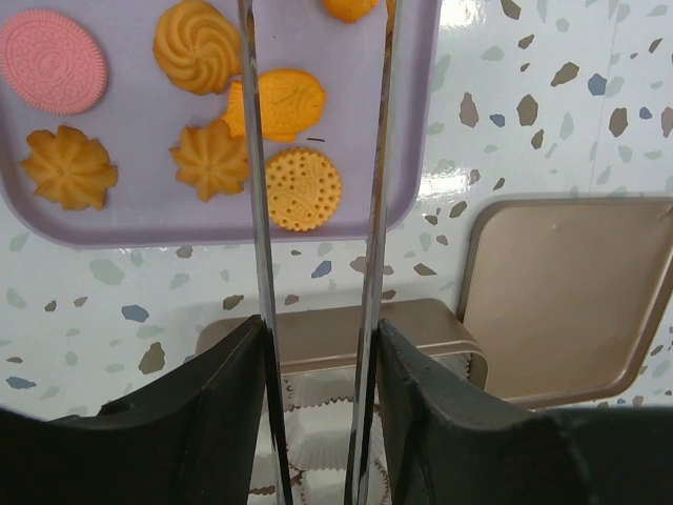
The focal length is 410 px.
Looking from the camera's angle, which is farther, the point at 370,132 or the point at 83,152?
the point at 370,132

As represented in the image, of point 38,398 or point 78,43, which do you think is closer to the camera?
point 78,43

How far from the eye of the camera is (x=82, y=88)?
0.634ft

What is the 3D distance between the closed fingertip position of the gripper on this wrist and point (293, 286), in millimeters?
124

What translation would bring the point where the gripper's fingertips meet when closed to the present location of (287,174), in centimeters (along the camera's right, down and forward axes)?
(-2.3, -6.9, 7.8)

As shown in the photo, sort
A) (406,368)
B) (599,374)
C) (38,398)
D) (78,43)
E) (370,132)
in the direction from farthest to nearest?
(599,374) → (38,398) → (370,132) → (78,43) → (406,368)

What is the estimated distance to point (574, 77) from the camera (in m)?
0.253

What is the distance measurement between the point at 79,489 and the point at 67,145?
20.6cm

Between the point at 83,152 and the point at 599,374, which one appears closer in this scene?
the point at 83,152

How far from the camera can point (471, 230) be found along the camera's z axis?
282 millimetres

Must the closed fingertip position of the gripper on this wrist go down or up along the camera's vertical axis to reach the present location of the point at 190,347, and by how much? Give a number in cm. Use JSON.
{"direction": "down", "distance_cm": 3.7}

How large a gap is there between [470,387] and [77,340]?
25.6 centimetres

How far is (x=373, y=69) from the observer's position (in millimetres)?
223

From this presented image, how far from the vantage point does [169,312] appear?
259 millimetres

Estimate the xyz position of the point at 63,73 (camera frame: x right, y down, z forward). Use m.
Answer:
(-0.131, -0.085, 0.189)

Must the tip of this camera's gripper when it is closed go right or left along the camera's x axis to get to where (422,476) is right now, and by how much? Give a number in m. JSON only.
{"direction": "right", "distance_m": 0.020}

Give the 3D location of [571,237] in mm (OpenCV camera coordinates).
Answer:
(169, -14, 301)

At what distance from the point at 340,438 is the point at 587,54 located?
0.314m

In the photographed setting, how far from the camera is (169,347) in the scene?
0.268m

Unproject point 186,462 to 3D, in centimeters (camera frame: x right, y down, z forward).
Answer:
(-2.5, 3.3, 6.6)

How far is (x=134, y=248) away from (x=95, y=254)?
21 millimetres

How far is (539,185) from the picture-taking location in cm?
27.9

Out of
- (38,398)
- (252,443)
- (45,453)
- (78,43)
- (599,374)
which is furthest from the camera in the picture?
(599,374)

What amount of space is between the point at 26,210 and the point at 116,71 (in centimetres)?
8.9

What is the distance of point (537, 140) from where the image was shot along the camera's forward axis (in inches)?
10.45

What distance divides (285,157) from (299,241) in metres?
0.055

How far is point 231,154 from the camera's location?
210mm
